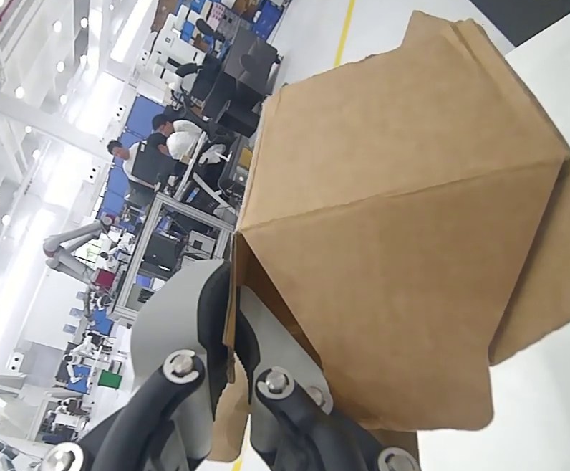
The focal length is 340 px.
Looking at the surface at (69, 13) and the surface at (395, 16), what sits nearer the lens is the surface at (395, 16).
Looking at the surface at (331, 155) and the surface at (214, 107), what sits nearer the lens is the surface at (331, 155).
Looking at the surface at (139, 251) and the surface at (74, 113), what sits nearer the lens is the surface at (139, 251).
